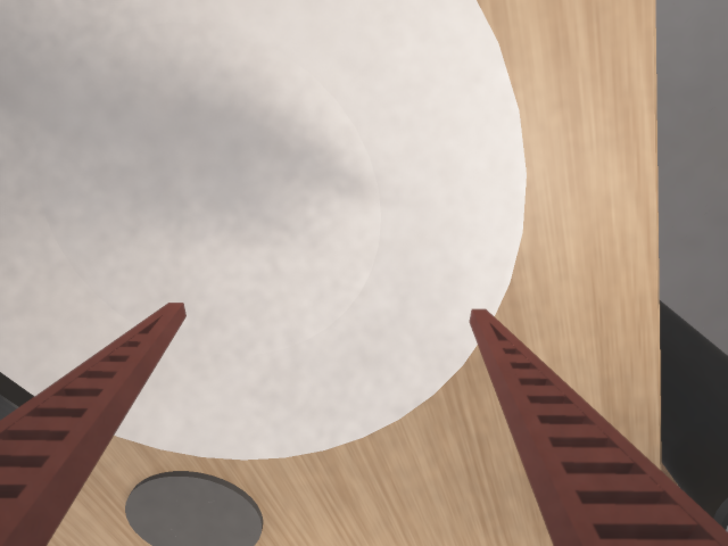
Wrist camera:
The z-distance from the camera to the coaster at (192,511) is 28.6 cm.
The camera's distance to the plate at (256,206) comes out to 18.5 cm.
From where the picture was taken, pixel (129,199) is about 18.5 cm away.
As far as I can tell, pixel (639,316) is 21.1 cm from the camera.
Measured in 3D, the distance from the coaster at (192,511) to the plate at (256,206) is 23.2 cm.
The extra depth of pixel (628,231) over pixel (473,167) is 2.9 cm.
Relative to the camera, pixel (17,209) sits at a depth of 18.6 cm.
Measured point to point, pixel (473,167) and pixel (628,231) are 8.8 cm apart.
